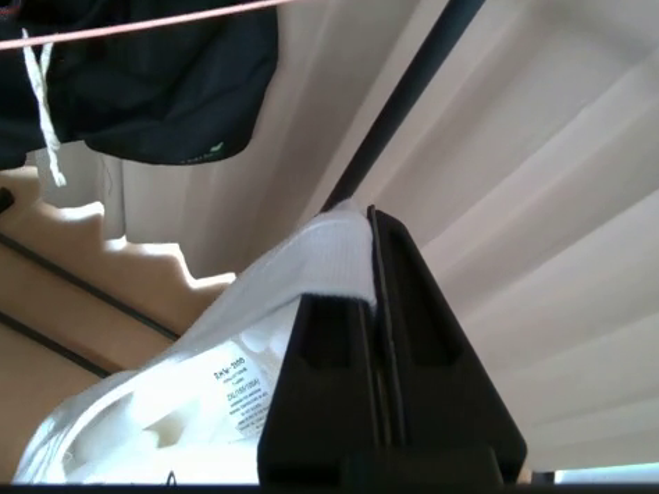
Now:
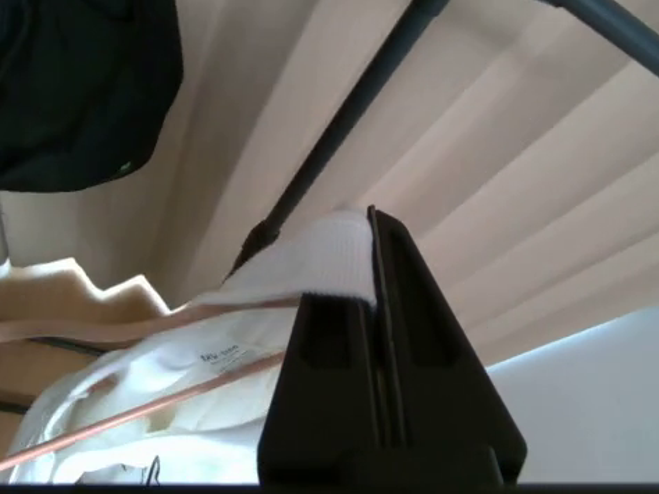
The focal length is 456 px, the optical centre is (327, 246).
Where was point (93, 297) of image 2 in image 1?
[187, 284]
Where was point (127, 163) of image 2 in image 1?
[219, 144]
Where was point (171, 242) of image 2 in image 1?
[263, 244]
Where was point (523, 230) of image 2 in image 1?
[646, 293]
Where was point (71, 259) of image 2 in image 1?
[176, 244]
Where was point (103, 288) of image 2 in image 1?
[196, 277]
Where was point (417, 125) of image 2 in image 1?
[523, 147]
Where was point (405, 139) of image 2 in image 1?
[507, 162]
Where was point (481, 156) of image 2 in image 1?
[598, 193]
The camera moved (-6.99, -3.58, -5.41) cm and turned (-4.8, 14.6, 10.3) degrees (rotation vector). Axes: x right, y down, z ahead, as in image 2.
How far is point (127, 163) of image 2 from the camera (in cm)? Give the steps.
Match in image 1: (219, 144)
Lens distortion: small
Without the rotation = (219, 144) rotated by (4.8, -14.6, -10.3) degrees = (58, 125)
Parallax in x = 58 - 127 = -69 px
Pixels from centre = 58 - 327 = -269 px
Depth = (focal length * move right - pixels from centre * move ahead) / parallax = (456 * (-6.99) - (-269) * (-5.41)) / (-69) = (-3187.44 - 1455.29) / (-69) = -4642.73 / (-69) = 67.3 cm
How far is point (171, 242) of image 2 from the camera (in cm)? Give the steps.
Match in image 1: (263, 244)
Lens distortion: small
Without the rotation = (263, 244) rotated by (4.8, -14.6, -10.3) degrees = (135, 228)
Parallax in x = 135 - 171 = -36 px
Pixels from centre = 135 - 327 = -192 px
Depth = (focal length * move right - pixels from centre * move ahead) / parallax = (456 * (-6.99) - (-192) * (-5.41)) / (-36) = (-3187.44 - 1038.72) / (-36) = -4226.16 / (-36) = 117.4 cm
